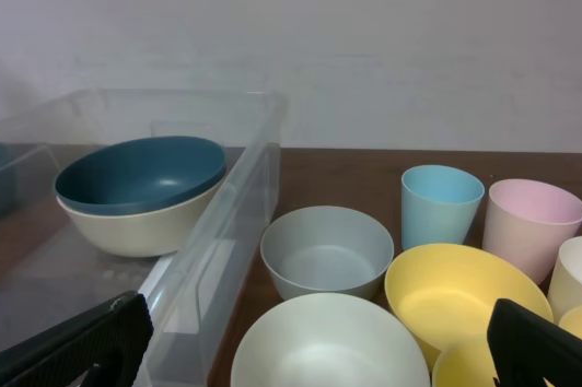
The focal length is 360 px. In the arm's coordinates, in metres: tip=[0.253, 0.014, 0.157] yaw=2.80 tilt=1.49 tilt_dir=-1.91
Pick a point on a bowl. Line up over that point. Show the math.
Bowl: at (328, 344)
Where the gripper would land: below the image
Gap right in the image: about 0.002 m
Gap up in the image: about 0.115 m
Image right, in the arm's axes = (cos(yaw), sin(yaw)) = (cos(2.80), sin(2.80)) = (-0.942, 0.335)
Image up, in the arm's axes = (-sin(yaw), cos(yaw)) = (-0.335, -0.942)
Move = gap right * image right + gap up * image up = 0.002 * (-0.942, 0.335) + 0.115 * (-0.335, -0.942) = (-0.040, -0.108) m
Goal = tip + move = (0.253, 0.014) + (-0.040, -0.108) = (0.213, -0.094) m
Length of the move = sqrt((-0.040)^2 + (-0.108)^2) = 0.115 m
Lined up to begin with (within 0.02 m)? 0.115 >= 0.02, so no
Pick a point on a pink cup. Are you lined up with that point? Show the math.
Pink cup: at (542, 224)
Where the gripper would land: below the image
Gap right in the image: about 0.180 m
Gap up in the image: about 0.175 m
Image right, in the arm's axes = (cos(yaw), sin(yaw)) = (cos(2.80), sin(2.80)) = (-0.942, 0.335)
Image up, in the arm's axes = (-sin(yaw), cos(yaw)) = (-0.335, -0.942)
Move = gap right * image right + gap up * image up = 0.180 * (-0.942, 0.335) + 0.175 * (-0.335, -0.942) = (-0.228, -0.105) m
Goal = tip + move = (0.253, 0.014) + (-0.228, -0.105) = (0.025, -0.091) m
Length of the move = sqrt((-0.228)^2 + (-0.105)^2) = 0.251 m
Lined up (within 0.02 m)? 0.251 >= 0.02, so no
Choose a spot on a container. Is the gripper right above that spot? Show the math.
Container: at (41, 277)
Where the gripper would land: below the image
Gap right in the image: about -0.283 m
Gap up in the image: about 0.200 m
Image right, in the arm's axes = (cos(yaw), sin(yaw)) = (cos(2.80), sin(2.80)) = (-0.942, 0.335)
Image up, in the arm's axes = (-sin(yaw), cos(yaw)) = (-0.335, -0.942)
Move = gap right * image right + gap up * image up = -0.283 * (-0.942, 0.335) + 0.200 * (-0.335, -0.942) = (0.200, -0.283) m
Goal = tip + move = (0.253, 0.014) + (0.200, -0.283) = (0.453, -0.269) m
Length of the move = sqrt(0.200^2 + (-0.283)^2) = 0.347 m
Lined up (within 0.02 m)? 0.347 >= 0.02, so no
